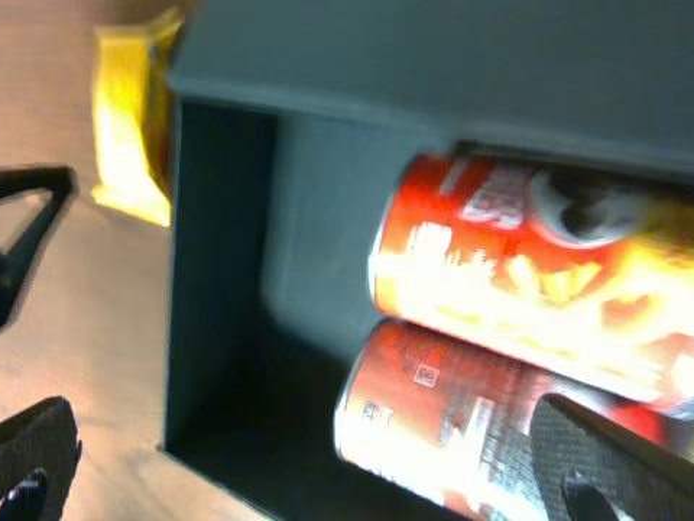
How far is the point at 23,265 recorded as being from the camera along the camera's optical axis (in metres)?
0.19

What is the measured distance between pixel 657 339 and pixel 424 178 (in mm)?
82

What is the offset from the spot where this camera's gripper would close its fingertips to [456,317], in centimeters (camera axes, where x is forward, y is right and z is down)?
(7.0, 4.7, -1.5)

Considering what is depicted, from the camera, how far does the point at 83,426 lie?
0.41 meters

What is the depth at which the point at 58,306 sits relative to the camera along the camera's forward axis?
382 millimetres

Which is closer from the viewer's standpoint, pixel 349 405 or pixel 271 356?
pixel 349 405

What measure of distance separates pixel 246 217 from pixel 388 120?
0.412 ft

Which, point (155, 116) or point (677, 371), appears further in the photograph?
point (155, 116)

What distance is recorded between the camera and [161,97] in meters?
0.26

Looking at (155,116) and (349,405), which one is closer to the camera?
(349,405)

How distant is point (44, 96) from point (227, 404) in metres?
0.27

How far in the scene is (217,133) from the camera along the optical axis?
0.21m

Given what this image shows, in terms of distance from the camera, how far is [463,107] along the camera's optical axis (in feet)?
0.43

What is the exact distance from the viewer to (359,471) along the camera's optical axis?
0.25 meters

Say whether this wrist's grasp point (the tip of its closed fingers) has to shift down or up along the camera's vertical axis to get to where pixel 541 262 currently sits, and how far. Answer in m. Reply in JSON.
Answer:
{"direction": "up", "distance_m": 0.034}

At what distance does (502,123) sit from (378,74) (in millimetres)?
39

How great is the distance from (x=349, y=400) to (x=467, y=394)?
0.04 m

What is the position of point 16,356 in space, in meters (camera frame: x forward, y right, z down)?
(0.436, -0.331, 0.097)

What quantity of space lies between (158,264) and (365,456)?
0.20 metres

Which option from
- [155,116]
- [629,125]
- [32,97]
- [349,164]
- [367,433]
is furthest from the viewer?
[32,97]

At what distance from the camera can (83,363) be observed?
0.39m

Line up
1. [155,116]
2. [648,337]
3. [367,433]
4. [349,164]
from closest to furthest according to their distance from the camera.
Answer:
[648,337] → [367,433] → [349,164] → [155,116]

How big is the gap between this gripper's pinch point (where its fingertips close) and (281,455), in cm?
17.0

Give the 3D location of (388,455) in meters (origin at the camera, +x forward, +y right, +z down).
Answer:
(0.185, 0.016, 0.075)

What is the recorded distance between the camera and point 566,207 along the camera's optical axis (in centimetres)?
14.9

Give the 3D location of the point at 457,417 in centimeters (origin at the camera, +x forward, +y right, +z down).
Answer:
(17.6, 4.0, 5.7)

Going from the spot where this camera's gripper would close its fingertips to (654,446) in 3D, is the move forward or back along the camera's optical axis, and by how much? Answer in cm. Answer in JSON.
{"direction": "back", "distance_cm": 1.9}
